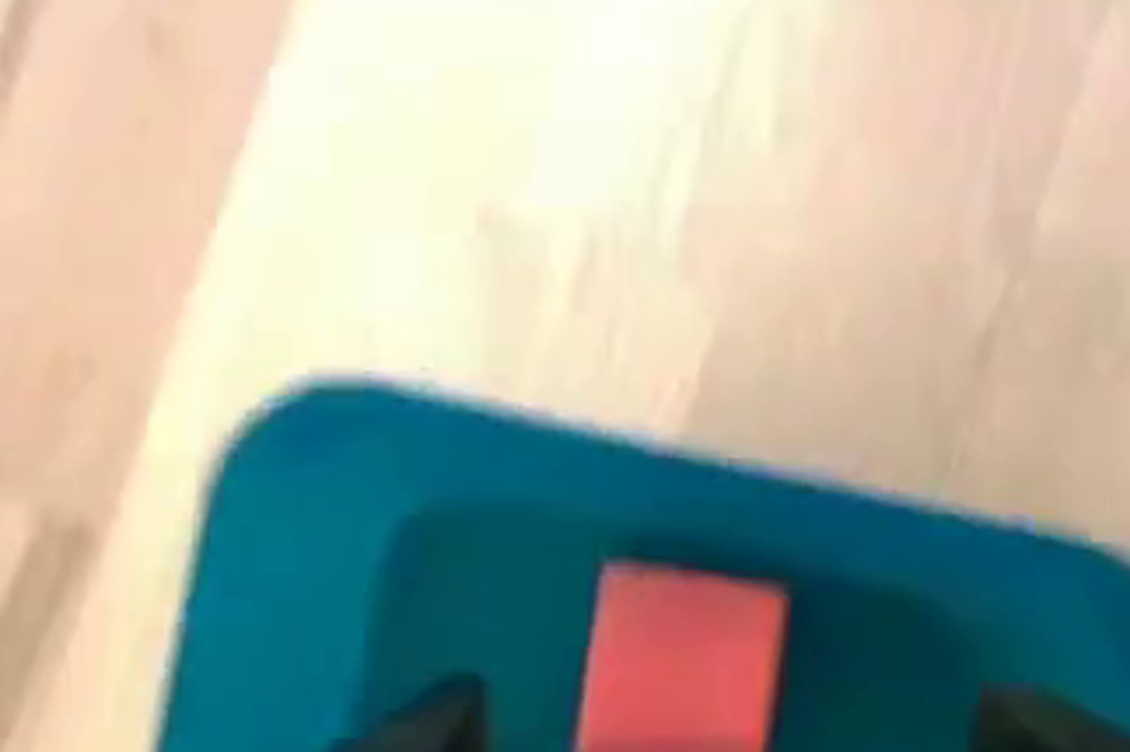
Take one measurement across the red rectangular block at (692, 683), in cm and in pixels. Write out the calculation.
Real size: about 3.0 cm
Opposite edges: (584, 664), (777, 699)
Size in the image = sqrt((777 - 584)^2 + (699 - 664)^2) = 196 px
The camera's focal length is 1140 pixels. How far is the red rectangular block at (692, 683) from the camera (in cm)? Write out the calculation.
Depth = focal length * real size / size in the image = 1140 * 3.0 / 196 = 17.4 cm
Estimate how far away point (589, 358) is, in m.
0.205
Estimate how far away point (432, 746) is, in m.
0.088
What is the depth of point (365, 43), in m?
0.206
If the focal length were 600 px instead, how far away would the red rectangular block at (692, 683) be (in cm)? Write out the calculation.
Depth = focal length * real size / size in the image = 600 * 3.0 / 196 = 9.2 cm
